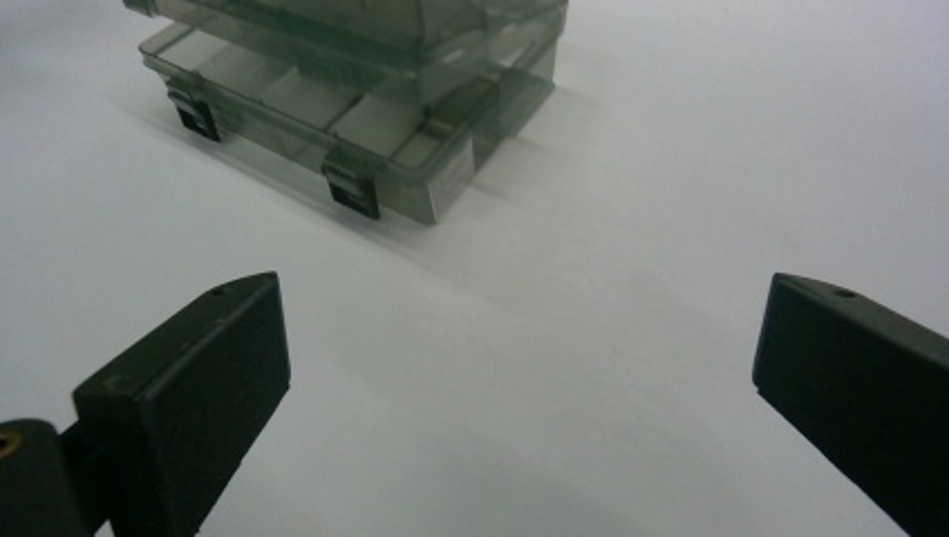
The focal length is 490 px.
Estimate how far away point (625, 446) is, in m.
0.17
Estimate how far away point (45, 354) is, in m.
0.21
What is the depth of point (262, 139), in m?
0.26
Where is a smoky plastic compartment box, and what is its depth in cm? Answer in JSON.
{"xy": [397, 151], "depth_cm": 22.6}
